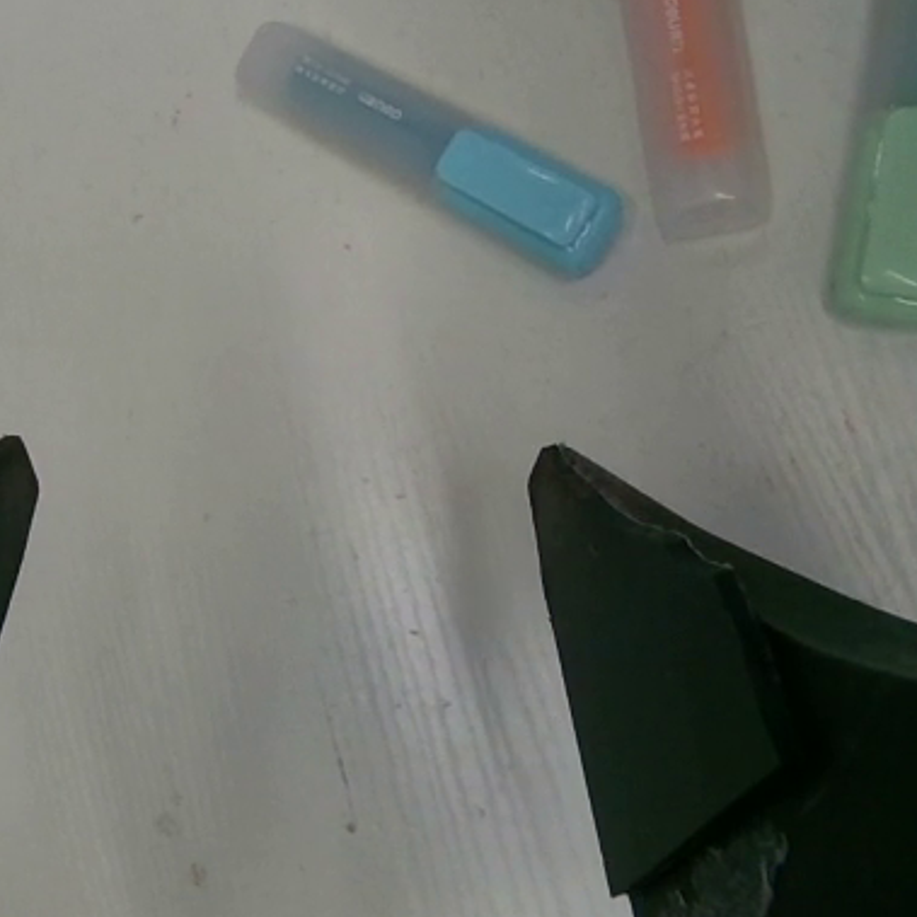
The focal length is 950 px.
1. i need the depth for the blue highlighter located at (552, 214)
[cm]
22.8 cm
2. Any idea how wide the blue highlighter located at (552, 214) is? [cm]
2.3 cm
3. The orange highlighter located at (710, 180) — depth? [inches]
8.7 in
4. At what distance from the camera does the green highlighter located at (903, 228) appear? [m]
0.198 m
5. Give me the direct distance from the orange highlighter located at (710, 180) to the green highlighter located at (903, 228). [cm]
4.1 cm
